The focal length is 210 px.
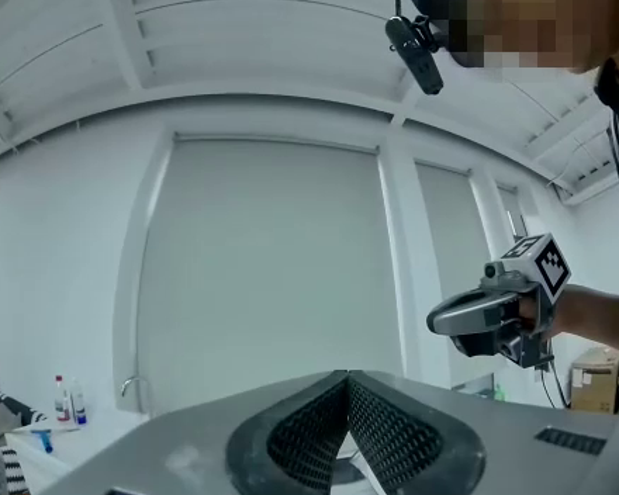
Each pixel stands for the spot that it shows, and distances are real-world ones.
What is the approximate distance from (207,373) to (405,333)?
1.128m

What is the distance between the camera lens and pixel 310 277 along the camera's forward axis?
3.927 feet

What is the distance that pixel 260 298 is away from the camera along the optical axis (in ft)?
3.692

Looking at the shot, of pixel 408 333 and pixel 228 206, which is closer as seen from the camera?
pixel 408 333

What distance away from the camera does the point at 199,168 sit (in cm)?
137.1

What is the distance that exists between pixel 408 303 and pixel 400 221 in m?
0.519

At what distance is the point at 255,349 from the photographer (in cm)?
103.0

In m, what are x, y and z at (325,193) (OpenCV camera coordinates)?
(0.103, -0.364, 1.408)

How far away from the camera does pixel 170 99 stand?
134.3cm

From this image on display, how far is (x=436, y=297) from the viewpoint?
108.9cm

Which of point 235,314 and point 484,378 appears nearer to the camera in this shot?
point 235,314

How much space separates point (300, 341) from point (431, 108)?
2.003 metres

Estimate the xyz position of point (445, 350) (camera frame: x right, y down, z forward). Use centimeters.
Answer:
(77.2, 59.2, 98.0)

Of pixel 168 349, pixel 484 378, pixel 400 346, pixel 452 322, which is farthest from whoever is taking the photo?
pixel 484 378

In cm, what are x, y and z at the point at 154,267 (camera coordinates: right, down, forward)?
(-90.3, 10.0, 111.7)

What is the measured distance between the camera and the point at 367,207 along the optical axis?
4.639 ft

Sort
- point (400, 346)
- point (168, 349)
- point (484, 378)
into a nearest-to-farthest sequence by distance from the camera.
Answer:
point (168, 349), point (400, 346), point (484, 378)

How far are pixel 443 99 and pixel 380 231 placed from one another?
1.273 m

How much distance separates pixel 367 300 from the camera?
3.903 feet

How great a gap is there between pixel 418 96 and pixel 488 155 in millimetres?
1074

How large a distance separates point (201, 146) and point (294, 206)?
839mm

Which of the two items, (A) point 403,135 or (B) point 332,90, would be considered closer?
(B) point 332,90

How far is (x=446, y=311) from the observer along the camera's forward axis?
200mm
